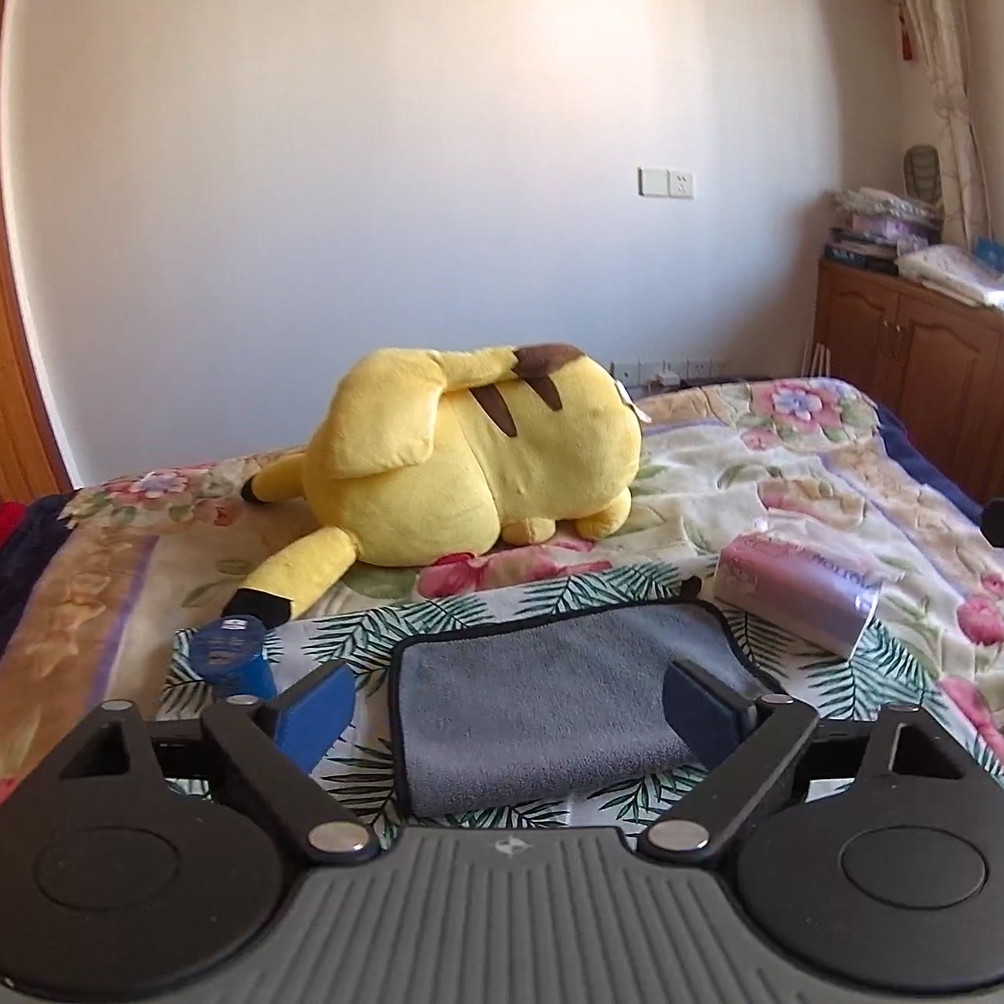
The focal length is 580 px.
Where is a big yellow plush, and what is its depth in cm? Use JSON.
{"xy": [469, 470], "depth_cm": 58.5}
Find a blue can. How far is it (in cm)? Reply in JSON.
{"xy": [233, 656], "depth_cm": 38.6}
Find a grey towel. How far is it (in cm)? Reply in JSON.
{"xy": [547, 696], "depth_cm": 41.9}
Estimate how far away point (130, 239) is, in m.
1.128
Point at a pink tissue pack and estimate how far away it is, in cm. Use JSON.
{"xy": [800, 599], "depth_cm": 45.2}
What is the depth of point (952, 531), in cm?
61.4
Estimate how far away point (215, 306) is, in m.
1.296
